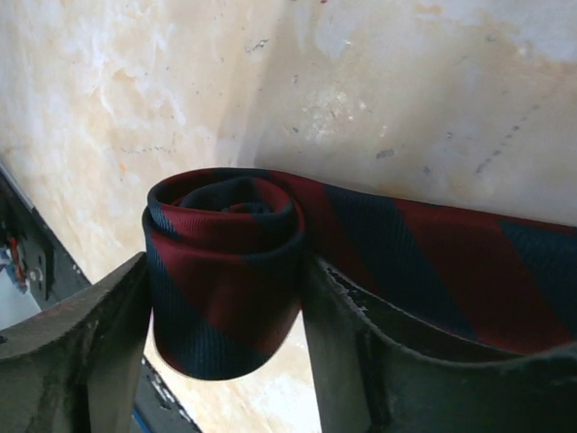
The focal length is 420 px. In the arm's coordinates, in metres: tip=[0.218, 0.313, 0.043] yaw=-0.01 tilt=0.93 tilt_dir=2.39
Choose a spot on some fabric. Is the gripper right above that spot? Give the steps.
Fabric: at (529, 286)
Spot straight below the gripper: (281, 237)
Error right in the image ≈ 0.085 m
Error up in the image ≈ 0.012 m, after correcting for the viewing angle (in raw pixels, the point is below the landing spot)
Image right, in the arm's axes = (cos(yaw), sin(yaw)) = (cos(-0.01), sin(-0.01)) = (1.000, -0.010)
Image up, in the arm's axes = (-sin(yaw), cos(yaw)) = (0.010, 1.000)
Move = error right × image right + error up × image up = 0.085 × (1.000, -0.010) + 0.012 × (0.010, 1.000) = (0.085, 0.011) m
Goal = tip + move = (0.218, 0.313) + (0.085, 0.011) = (0.303, 0.324) m
Distance to move = √(0.085² + 0.011²) = 0.086 m
Lined up (within 0.02 m)? 0.086 ≥ 0.02, so no
